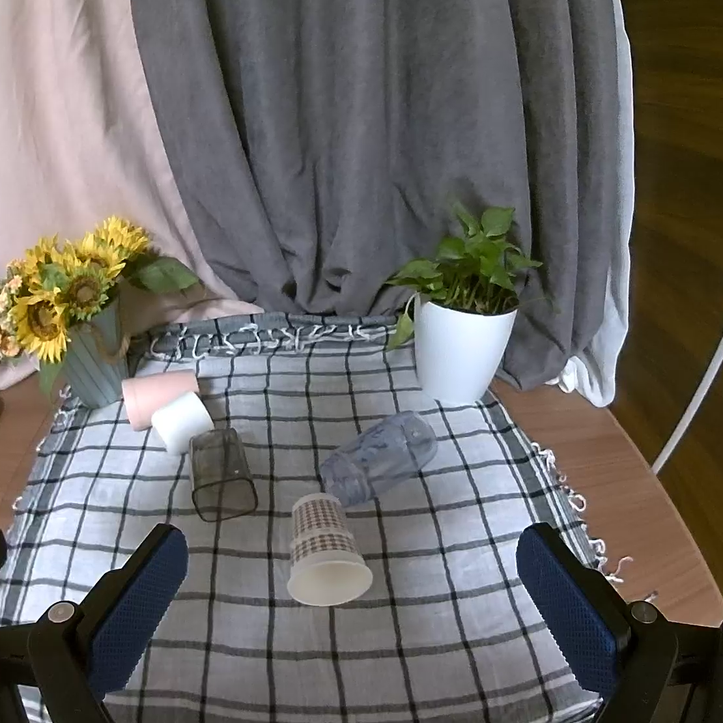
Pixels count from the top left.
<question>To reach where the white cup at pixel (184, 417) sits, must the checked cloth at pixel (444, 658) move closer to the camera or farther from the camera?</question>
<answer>farther</answer>
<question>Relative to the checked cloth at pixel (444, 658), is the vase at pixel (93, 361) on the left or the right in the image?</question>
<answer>left</answer>
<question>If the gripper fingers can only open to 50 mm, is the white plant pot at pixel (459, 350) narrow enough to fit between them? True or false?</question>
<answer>false</answer>
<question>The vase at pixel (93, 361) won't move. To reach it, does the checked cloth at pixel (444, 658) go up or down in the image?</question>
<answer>up</answer>
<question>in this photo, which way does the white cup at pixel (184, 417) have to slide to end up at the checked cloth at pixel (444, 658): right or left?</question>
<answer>right</answer>
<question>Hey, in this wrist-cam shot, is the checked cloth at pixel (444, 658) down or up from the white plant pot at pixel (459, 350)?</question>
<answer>down</answer>
